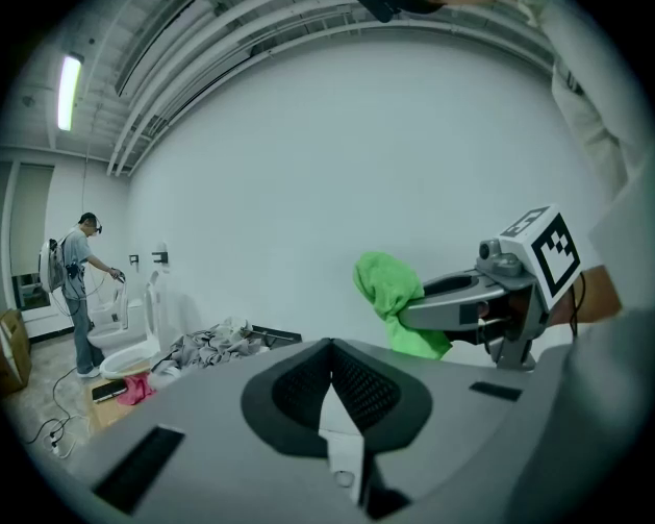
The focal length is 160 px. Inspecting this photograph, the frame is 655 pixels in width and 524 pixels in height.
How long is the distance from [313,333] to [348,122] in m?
0.980

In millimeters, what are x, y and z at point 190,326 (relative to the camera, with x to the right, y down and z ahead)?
(-1149, 544, 1013)

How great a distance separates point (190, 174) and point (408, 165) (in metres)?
1.461

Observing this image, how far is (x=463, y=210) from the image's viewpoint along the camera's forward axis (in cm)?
47.6

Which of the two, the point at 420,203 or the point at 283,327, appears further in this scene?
the point at 283,327

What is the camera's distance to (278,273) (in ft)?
2.332

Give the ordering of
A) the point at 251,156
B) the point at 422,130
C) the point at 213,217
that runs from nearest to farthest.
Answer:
the point at 422,130, the point at 251,156, the point at 213,217

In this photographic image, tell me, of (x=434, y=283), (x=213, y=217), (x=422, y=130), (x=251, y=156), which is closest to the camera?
(x=434, y=283)

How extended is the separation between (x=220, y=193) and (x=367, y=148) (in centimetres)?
84.4

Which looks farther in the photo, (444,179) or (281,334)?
(281,334)

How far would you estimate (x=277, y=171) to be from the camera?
2.219 ft

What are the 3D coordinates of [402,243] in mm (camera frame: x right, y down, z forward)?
(281, -70, 555)

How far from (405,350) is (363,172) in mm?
627

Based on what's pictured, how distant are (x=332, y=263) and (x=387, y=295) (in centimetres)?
49.3

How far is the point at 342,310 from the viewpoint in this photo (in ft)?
2.102

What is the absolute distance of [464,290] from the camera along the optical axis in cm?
12.5

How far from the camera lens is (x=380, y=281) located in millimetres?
152

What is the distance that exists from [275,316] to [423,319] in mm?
732

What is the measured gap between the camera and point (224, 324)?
76.0 cm

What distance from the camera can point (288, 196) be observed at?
0.668 meters

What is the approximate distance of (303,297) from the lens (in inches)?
26.96

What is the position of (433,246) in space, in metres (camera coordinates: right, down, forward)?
(0.398, -0.058, 0.524)

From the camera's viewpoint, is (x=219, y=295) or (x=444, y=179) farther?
(x=219, y=295)
